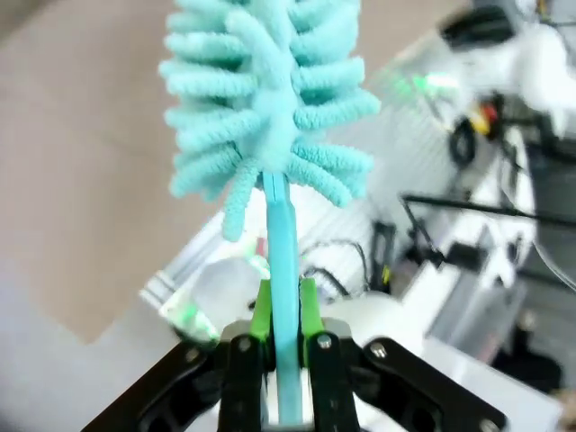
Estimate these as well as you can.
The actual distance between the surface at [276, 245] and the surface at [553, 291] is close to 289.7 cm.
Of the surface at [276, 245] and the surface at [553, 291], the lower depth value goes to the surface at [276, 245].
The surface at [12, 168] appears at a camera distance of 29.4 cm.
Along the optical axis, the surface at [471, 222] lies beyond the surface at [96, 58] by 52.9 cm.
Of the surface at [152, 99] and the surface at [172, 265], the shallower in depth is the surface at [152, 99].
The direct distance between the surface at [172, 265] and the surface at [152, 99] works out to 30.9 cm.
